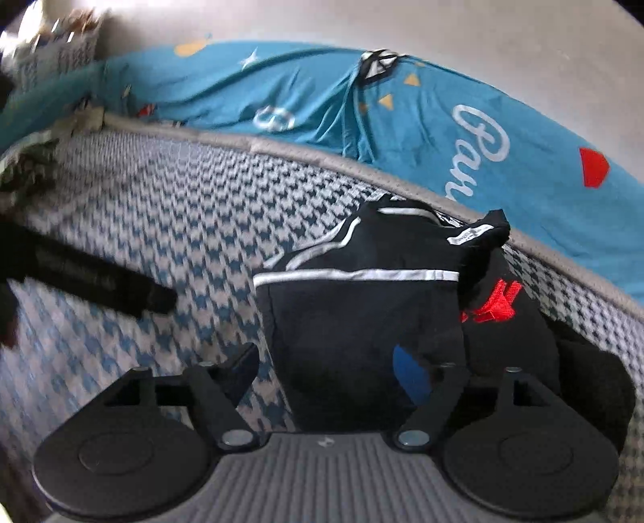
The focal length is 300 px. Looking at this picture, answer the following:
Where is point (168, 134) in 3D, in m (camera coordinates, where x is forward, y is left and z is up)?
(0.423, 0.270, 0.251)

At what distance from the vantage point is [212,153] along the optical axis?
1.254 ft

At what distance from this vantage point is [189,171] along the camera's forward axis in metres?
0.345

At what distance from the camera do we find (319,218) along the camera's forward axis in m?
0.293

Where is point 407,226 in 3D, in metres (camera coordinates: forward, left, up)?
(0.228, -0.065, 0.042)

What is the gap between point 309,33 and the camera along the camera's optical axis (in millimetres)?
374

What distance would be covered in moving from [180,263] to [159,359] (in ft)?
0.304

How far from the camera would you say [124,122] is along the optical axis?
18.16 inches

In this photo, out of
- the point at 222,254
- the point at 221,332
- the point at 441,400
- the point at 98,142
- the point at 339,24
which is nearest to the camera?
the point at 441,400

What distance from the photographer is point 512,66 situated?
289 mm

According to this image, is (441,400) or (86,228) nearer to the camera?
(441,400)

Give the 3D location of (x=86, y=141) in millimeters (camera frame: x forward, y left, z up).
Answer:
(406, 475, 275)

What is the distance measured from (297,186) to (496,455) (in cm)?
32.7

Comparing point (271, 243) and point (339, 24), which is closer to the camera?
point (271, 243)

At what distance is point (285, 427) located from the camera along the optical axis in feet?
0.513

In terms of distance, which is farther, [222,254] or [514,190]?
[514,190]

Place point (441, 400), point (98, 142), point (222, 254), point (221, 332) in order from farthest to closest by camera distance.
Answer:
point (98, 142), point (222, 254), point (221, 332), point (441, 400)

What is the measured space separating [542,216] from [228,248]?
373 millimetres

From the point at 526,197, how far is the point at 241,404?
0.382 m

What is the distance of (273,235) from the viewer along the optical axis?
27.0 cm

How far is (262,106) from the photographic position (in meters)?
0.386

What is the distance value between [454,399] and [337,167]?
344mm

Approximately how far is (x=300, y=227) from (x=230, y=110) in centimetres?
28.0
